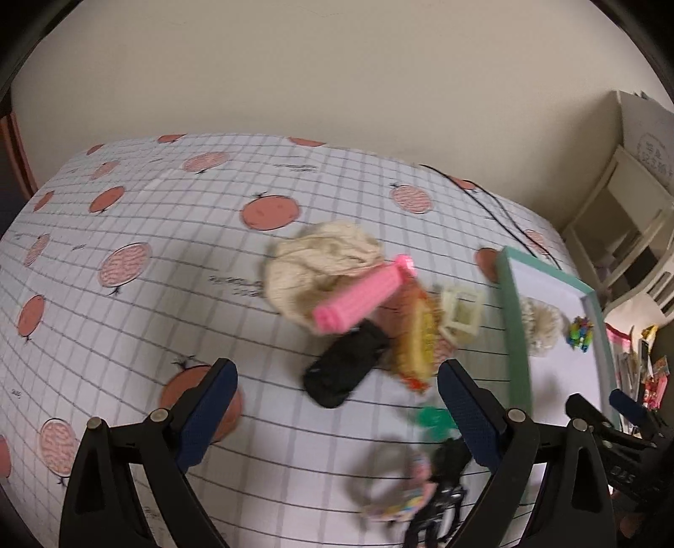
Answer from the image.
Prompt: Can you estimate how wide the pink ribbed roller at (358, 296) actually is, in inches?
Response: 1.0 in.

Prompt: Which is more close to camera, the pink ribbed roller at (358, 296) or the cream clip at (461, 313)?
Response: The pink ribbed roller.

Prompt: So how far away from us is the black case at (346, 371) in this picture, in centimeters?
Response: 17.1 cm.

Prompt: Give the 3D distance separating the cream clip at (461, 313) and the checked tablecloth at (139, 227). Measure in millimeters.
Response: 370 mm.

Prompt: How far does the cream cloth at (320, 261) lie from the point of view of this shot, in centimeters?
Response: 20.7 cm.

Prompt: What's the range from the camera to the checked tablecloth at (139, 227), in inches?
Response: 9.6 in.

